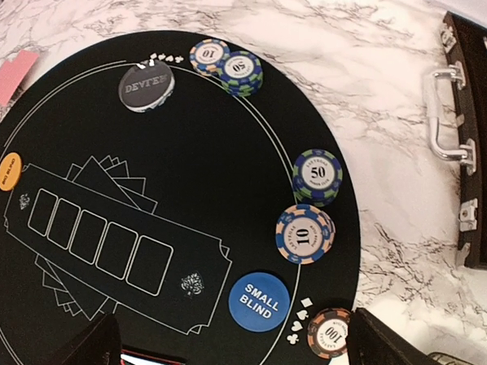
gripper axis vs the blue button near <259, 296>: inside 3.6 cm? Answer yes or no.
No.
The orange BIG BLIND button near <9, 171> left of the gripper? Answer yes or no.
Yes.
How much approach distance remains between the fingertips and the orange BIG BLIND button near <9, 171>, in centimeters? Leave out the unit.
19.5
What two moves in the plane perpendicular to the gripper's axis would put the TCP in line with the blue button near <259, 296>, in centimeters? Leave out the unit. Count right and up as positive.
[2.1, -8.0]
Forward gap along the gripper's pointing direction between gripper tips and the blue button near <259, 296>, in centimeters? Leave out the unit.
9.0
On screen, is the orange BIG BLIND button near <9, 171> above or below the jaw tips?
Above.
